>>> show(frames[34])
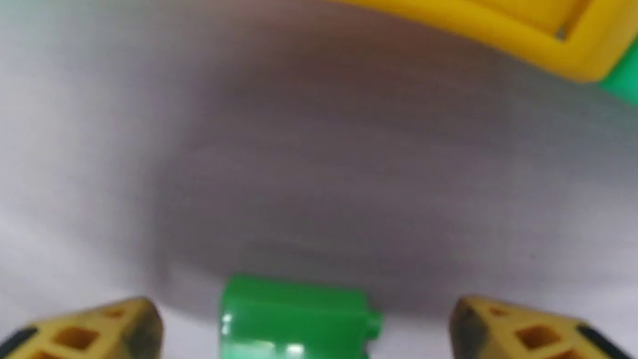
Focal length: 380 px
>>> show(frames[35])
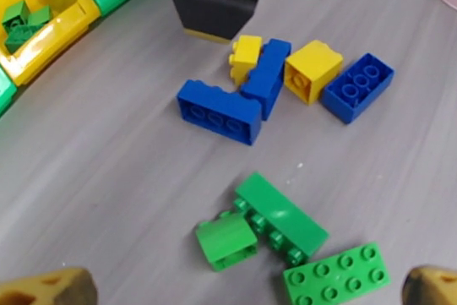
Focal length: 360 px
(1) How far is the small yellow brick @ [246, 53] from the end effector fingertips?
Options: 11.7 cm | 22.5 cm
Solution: 22.5 cm
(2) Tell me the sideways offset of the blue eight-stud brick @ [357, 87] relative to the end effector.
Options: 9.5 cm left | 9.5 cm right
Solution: 9.5 cm right
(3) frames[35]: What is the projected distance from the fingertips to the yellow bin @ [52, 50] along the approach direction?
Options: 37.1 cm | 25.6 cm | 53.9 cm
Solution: 25.6 cm
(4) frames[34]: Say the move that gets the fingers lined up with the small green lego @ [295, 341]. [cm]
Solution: 0.6 cm left, 0.4 cm down.
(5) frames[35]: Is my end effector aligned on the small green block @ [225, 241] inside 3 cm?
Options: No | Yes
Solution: No
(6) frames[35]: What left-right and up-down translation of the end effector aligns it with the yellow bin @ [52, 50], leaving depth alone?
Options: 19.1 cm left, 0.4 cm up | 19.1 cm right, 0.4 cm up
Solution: 19.1 cm left, 0.4 cm up
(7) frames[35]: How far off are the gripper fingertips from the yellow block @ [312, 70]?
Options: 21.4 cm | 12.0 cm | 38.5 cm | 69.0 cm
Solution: 21.4 cm
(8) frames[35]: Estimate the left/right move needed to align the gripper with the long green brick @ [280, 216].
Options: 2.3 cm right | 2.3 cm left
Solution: 2.3 cm right
